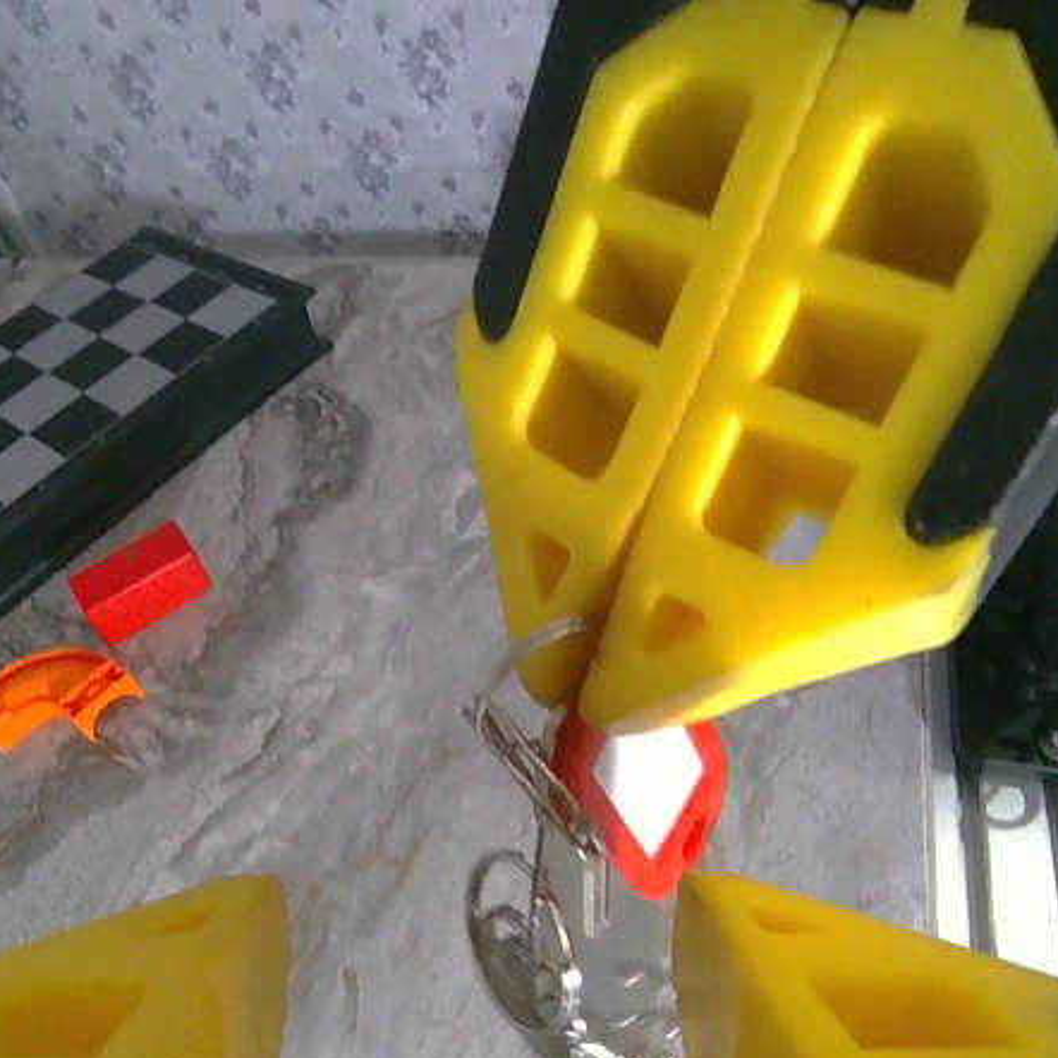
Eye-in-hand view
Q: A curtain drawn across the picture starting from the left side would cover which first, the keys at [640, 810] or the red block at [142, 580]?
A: the red block
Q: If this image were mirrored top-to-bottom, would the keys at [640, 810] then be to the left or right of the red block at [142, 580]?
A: right
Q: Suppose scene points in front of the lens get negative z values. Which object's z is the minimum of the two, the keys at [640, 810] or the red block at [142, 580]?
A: the red block
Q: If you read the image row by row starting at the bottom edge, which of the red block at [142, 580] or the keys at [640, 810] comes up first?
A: the keys
